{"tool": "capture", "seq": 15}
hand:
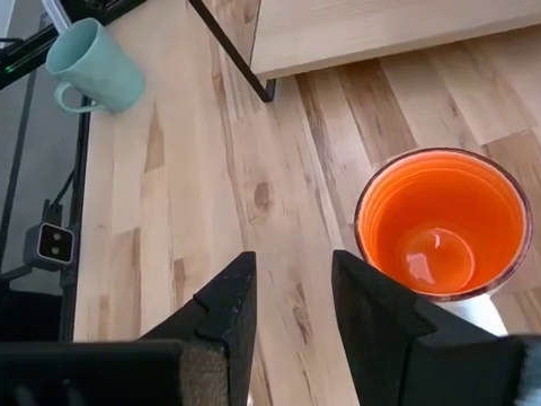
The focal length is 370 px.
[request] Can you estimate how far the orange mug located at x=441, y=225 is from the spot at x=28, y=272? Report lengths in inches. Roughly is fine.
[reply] 78
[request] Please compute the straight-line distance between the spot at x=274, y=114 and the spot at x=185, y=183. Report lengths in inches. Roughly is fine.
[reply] 5
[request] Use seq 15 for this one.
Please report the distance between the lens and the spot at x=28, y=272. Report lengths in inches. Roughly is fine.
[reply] 68
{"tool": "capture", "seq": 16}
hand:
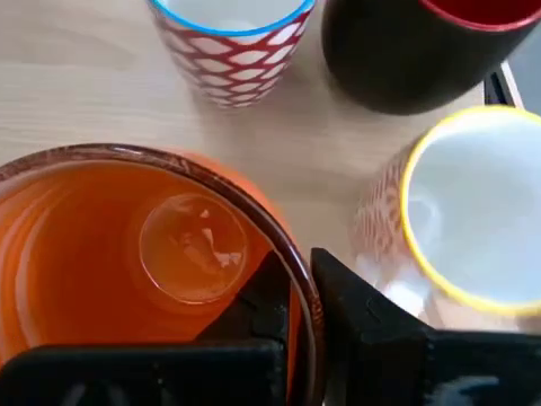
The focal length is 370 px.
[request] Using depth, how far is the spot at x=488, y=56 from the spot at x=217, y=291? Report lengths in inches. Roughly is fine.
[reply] 6
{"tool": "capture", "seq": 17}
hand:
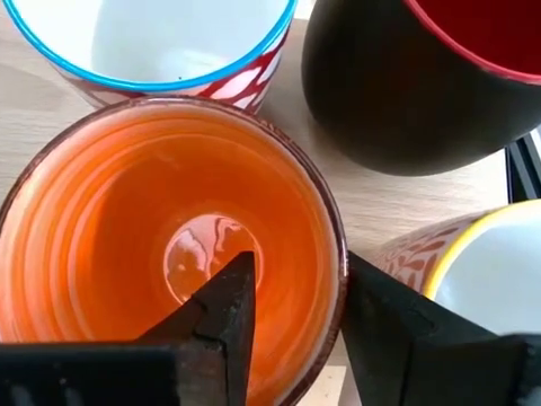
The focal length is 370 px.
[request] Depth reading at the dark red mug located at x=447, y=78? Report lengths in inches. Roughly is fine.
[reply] 4
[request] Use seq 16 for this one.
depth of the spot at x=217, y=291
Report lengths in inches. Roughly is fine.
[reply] 6
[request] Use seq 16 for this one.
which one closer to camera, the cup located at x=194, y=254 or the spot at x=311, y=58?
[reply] cup located at x=194, y=254
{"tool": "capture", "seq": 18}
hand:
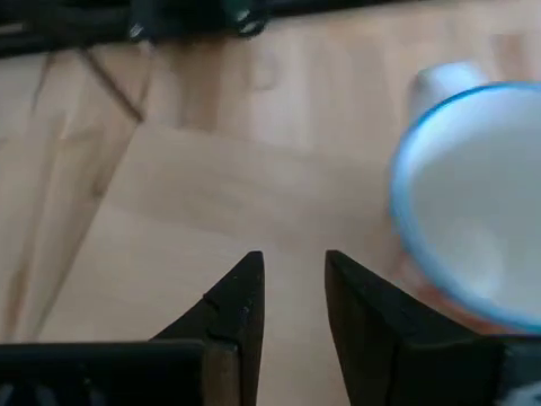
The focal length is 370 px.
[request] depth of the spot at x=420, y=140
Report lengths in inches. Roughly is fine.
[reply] 5
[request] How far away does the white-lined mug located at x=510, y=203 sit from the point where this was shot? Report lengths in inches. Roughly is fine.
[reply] 5
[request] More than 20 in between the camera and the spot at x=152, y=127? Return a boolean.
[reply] false
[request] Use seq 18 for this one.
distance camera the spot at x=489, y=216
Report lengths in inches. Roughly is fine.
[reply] 5
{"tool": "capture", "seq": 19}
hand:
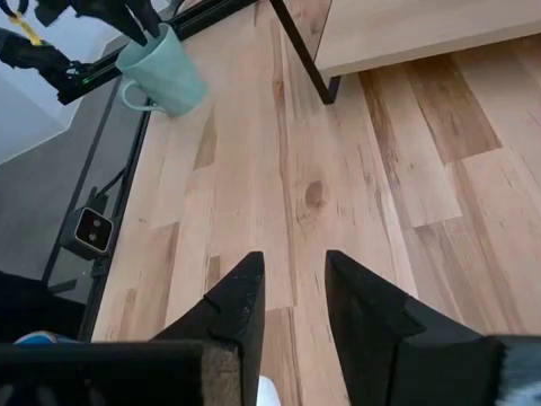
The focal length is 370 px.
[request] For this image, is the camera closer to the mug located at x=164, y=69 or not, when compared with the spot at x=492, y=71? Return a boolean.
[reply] false
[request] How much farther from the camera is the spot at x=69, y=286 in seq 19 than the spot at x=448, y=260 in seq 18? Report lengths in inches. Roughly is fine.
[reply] 67
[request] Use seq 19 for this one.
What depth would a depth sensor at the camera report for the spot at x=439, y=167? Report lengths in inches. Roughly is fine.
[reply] 12
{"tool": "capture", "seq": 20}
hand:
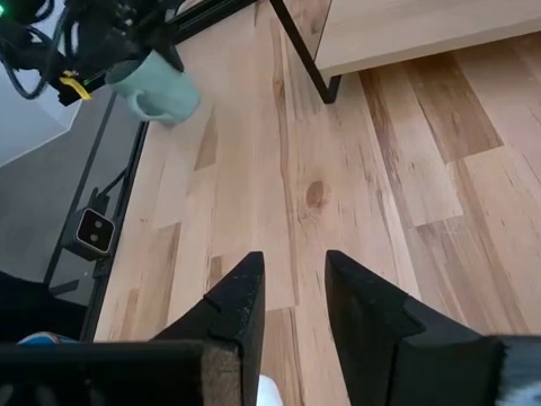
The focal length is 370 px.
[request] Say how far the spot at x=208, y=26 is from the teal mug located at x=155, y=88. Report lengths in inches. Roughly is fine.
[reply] 10
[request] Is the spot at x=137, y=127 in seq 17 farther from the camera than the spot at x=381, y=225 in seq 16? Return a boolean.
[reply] false
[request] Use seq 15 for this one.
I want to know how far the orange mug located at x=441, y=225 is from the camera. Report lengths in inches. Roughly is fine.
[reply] 11
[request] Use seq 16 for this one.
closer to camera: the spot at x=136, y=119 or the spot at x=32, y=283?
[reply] spot at x=32, y=283
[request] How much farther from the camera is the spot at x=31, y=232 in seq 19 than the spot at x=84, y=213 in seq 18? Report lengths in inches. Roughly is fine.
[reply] 79
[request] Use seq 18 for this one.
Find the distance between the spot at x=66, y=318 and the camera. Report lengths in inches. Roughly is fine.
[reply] 9
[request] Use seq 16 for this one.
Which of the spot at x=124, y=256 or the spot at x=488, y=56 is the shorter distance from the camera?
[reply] spot at x=124, y=256
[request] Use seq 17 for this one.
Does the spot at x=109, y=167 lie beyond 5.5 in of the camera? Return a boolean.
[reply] false
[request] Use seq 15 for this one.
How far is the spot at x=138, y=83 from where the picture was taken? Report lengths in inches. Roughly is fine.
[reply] 20
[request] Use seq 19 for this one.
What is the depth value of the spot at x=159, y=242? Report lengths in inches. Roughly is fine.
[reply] 16
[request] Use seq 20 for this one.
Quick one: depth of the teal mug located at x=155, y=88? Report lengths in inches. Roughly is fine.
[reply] 19
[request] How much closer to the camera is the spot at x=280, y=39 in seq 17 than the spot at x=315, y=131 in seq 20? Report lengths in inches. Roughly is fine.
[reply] 11
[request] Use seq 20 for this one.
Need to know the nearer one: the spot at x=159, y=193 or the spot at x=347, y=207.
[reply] spot at x=347, y=207
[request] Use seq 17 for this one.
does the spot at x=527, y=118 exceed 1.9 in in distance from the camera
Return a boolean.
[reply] true
